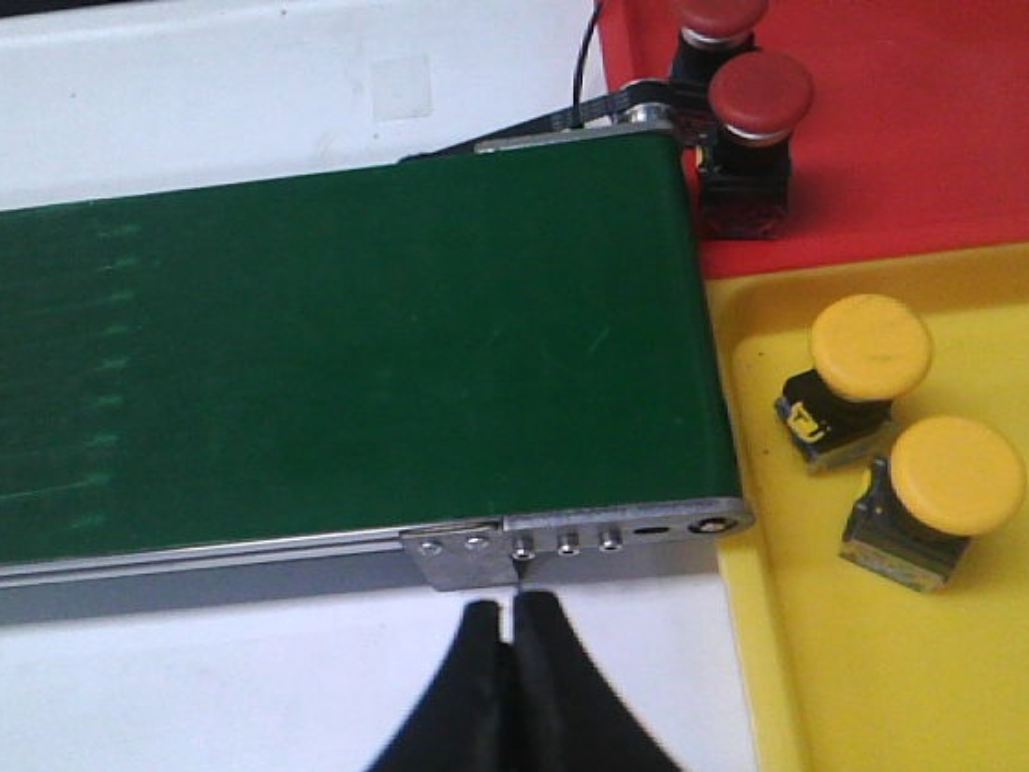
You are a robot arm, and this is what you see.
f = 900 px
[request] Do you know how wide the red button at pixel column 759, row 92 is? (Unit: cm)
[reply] Close to 3.7 centimeters.
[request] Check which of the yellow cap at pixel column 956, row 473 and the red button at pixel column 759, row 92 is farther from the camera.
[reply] That would be the red button.
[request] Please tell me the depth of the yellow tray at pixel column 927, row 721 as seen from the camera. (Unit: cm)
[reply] The yellow tray at pixel column 927, row 721 sits about 31.5 centimeters away.
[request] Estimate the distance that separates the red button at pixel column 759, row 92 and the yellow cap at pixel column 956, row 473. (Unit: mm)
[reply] My estimate is 157 millimeters.
